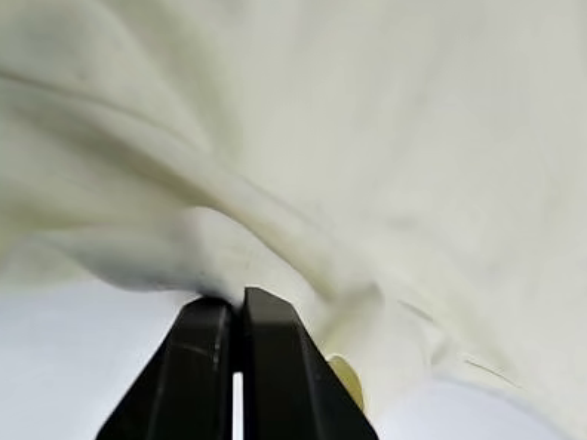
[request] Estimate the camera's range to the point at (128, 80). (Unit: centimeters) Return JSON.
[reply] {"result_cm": 11.9}
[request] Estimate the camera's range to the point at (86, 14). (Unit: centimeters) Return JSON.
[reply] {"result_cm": 11.6}
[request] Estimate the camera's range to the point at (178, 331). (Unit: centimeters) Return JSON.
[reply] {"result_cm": 7.6}
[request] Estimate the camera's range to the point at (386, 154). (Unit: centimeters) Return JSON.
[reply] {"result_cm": 18.3}
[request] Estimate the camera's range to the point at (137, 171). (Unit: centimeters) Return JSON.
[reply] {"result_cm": 11.6}
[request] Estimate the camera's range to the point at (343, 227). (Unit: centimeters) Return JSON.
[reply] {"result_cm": 16.8}
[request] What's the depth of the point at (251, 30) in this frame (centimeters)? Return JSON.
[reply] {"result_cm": 13.7}
